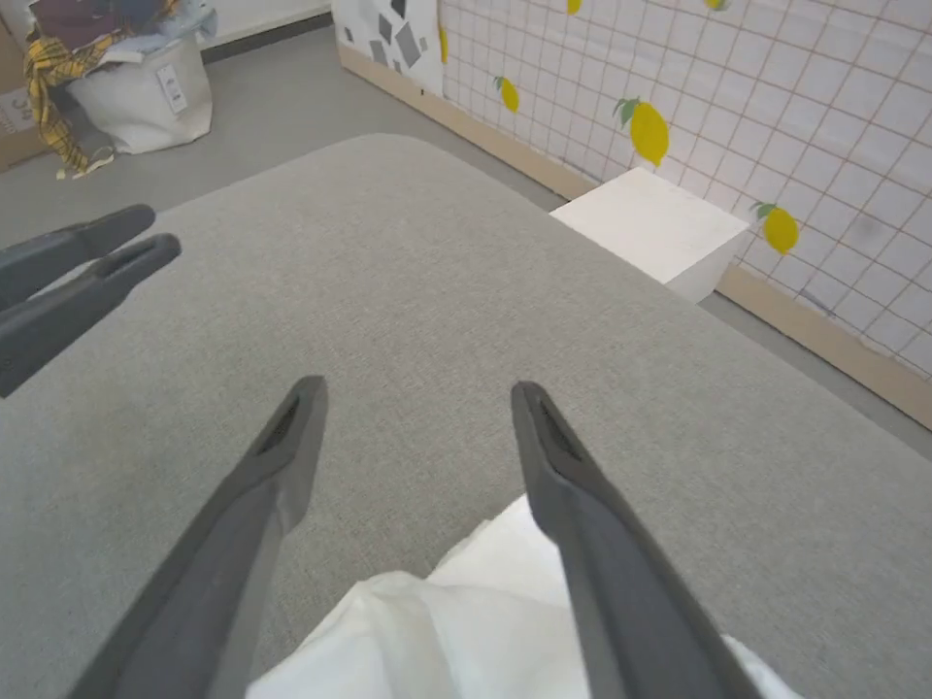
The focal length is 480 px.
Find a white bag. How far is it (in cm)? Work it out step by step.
Position in the image: (144, 98)
Opposite edges: (94, 124), (207, 82)
Apparent size = √((207 - 94)² + (124 - 82)²) = 121 px
Physical size ≈ 34.8 cm
Depth = focal length · physical size / apparent size = 480 · 34.8 / 121 = 138.0 cm
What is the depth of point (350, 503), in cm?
25.8
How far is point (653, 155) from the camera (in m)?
0.83
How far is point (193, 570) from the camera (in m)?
0.06
